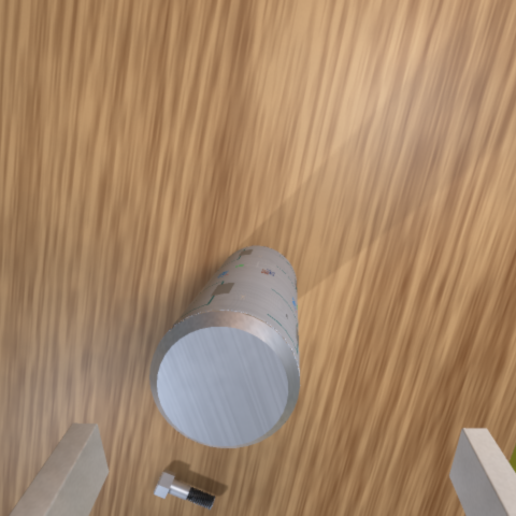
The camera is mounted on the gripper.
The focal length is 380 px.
Operator: In this image, is the bolt less than 110 millimeters from the tips of the fingers? Return a boolean.
Robot: False
Operator: In this image, is the spot at pixel 66,143 less than 100 millimeters from the tips of the fingers? Return a boolean.
Robot: False
Operator: In this image, is the can less than 15 millimeters from the tips of the fingers? Return a boolean.
Robot: False
Operator: In this image, is the spot at pixel 237,178 less than 70 millimeters from the tips of the fingers? Return a boolean.
Robot: False
Operator: In this image, is the spot at pixel 364,463 less than 400 millimeters from the tips of the fingers? Return a boolean.
Robot: True
